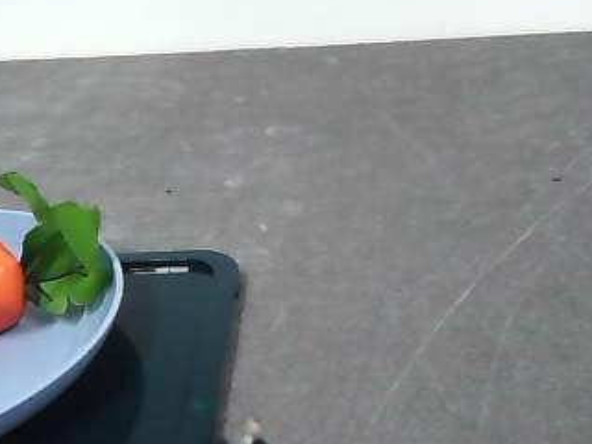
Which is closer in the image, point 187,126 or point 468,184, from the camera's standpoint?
point 468,184

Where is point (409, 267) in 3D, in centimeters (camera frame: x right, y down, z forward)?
(5.6, 2.3, 41.6)

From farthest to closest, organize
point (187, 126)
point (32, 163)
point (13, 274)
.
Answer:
point (187, 126) > point (32, 163) > point (13, 274)

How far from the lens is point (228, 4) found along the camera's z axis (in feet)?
2.43

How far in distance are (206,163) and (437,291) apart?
0.667 ft

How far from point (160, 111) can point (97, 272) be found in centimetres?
29.0

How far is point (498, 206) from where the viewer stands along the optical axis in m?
0.47

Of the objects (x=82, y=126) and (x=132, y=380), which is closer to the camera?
(x=132, y=380)

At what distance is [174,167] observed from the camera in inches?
21.25

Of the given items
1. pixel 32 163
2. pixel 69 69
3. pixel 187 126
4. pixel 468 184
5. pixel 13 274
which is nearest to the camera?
pixel 13 274

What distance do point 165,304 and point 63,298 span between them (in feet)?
0.17

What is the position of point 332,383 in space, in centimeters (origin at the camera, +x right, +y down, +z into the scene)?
(1.5, 6.6, 33.8)

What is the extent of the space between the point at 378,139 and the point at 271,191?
0.10 meters

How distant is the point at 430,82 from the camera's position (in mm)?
656

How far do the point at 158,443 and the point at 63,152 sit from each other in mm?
314

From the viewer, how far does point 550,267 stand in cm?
41.0

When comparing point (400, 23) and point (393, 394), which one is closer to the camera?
point (393, 394)

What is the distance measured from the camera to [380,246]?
43.7 centimetres

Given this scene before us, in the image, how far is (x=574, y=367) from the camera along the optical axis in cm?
34.2

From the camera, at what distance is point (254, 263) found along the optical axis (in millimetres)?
426

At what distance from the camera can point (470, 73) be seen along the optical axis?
669 millimetres

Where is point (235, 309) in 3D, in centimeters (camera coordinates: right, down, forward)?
(-2.8, 4.1, 38.7)

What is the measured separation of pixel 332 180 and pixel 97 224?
18.3 centimetres
